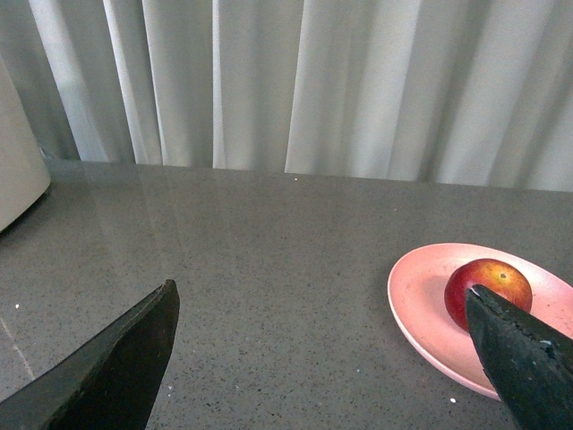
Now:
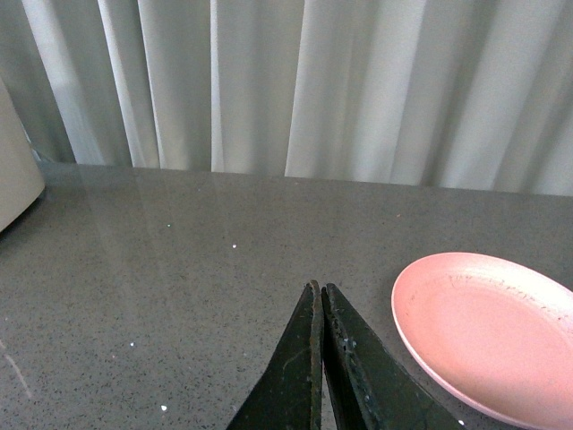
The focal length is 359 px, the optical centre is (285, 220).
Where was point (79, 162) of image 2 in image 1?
[83, 159]
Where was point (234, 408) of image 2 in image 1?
[236, 388]
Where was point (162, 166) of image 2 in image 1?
[165, 162]
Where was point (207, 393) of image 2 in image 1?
[210, 374]
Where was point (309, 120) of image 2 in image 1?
[308, 117]
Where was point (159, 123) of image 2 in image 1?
[162, 120]
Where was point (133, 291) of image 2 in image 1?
[139, 280]
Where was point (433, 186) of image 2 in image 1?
[430, 182]
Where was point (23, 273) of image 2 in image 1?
[32, 264]
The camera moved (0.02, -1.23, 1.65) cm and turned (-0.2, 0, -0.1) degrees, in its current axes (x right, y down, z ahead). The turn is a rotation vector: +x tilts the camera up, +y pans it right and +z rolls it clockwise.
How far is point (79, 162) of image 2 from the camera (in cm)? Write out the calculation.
Match in image 1: (83, 159)
Lens distortion: small
Corrected for the turn = (83, 159) rotated by (0.2, 0, 0.1) degrees = (83, 157)
Parallax in y = 157 - 162 = -5 px, too small to triangulate
Estimated depth ~ 79.3 cm
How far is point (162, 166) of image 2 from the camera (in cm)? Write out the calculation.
Match in image 1: (165, 162)
Lens distortion: small
Corrected for the turn = (165, 162) rotated by (0.2, 0, 0.1) degrees = (165, 161)
Parallax in y = 161 - 166 = -5 px, too small to triangulate
Estimated depth ~ 75.5 cm
